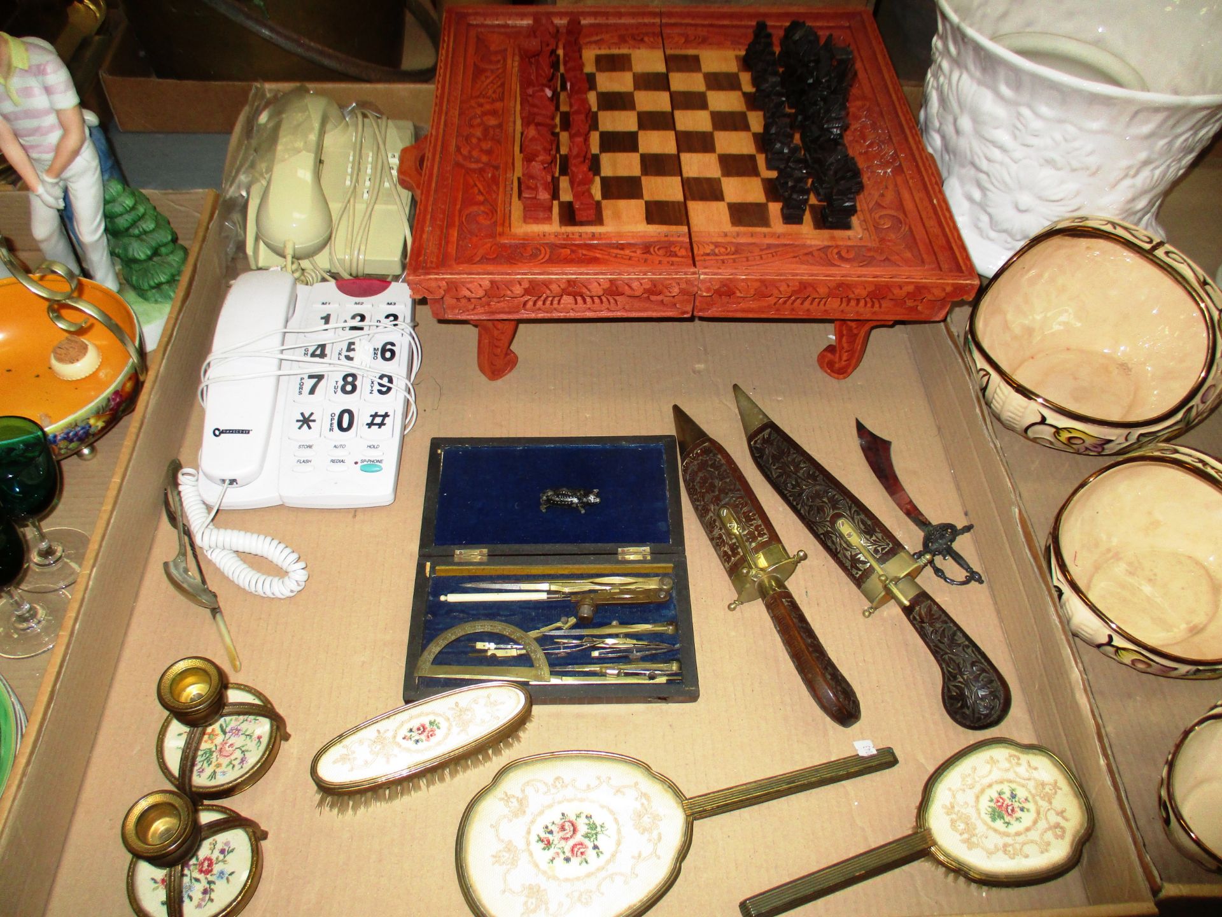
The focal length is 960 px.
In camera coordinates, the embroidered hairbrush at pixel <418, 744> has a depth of 64.9 cm.
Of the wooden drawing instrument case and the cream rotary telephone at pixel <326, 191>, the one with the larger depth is the cream rotary telephone.
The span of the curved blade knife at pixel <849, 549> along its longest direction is 32.0 cm.
